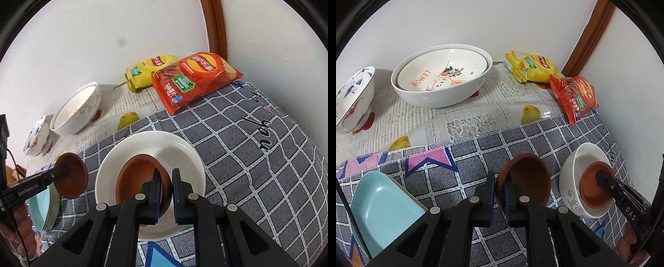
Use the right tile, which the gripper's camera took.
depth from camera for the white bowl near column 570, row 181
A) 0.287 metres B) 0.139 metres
B)
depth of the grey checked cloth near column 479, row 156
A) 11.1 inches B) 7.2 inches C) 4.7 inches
B)
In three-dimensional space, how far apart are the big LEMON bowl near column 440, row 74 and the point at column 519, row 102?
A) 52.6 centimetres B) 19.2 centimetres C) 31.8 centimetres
B)
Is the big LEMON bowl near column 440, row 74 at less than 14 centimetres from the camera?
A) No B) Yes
A)
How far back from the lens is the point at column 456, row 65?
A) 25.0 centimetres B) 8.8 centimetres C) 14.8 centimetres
A)
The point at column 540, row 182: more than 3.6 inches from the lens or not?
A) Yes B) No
A)
